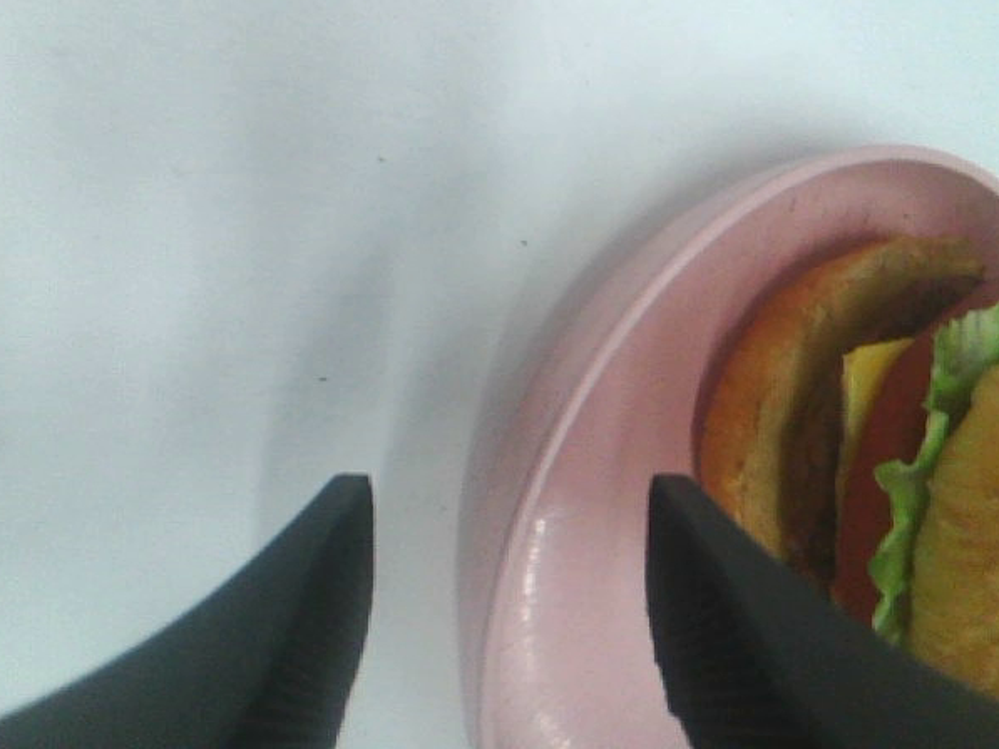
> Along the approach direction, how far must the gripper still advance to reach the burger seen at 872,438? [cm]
4.5 centimeters
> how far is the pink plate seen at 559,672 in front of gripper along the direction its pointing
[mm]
53 millimeters
